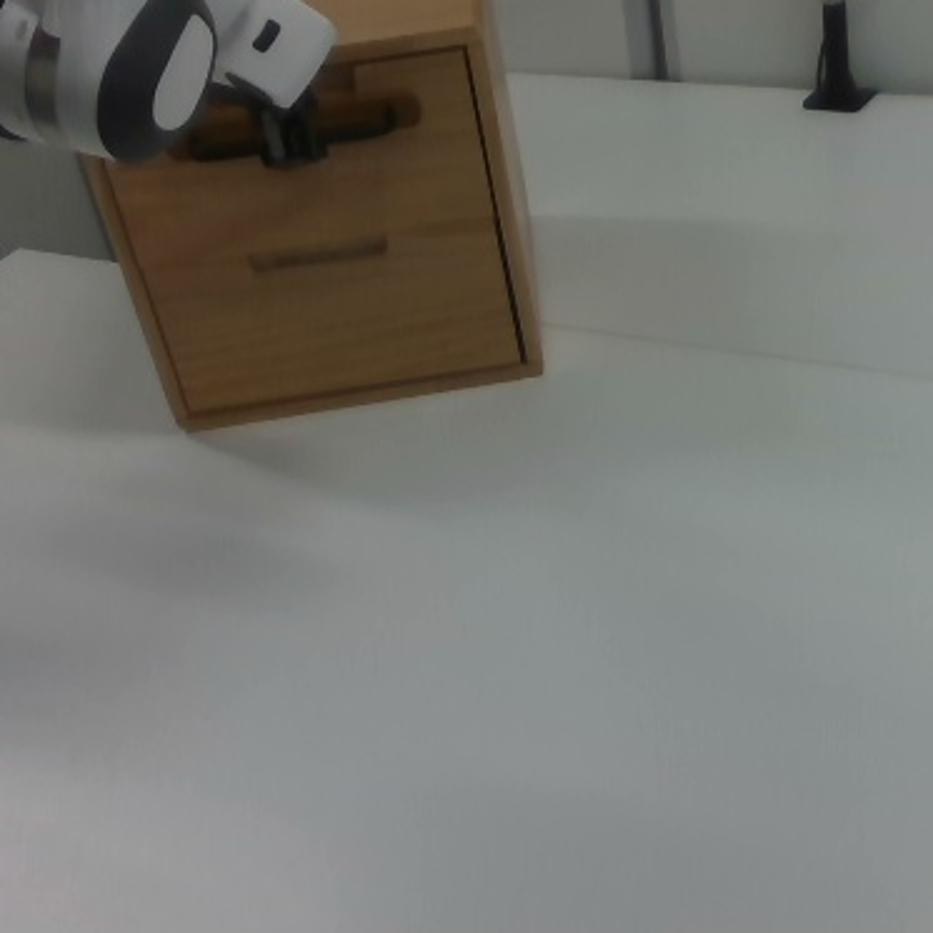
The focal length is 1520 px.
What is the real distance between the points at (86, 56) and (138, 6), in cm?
4.2
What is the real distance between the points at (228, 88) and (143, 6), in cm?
16.9
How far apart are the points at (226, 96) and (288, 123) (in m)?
0.08
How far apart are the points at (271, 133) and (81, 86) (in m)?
0.23
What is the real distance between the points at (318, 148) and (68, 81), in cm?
32.1
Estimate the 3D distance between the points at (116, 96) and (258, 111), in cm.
21.4
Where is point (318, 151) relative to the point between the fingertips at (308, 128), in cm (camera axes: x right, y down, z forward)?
1.2, 2.1, -1.8
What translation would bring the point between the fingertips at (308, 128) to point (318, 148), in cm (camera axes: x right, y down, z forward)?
1.2, 2.0, -2.2
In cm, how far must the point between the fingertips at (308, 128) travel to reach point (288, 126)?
7.2
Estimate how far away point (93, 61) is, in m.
0.86
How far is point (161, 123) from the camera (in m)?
0.90
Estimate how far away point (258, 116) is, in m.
1.08
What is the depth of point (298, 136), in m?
1.14
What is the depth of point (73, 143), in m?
0.90
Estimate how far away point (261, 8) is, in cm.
98.0
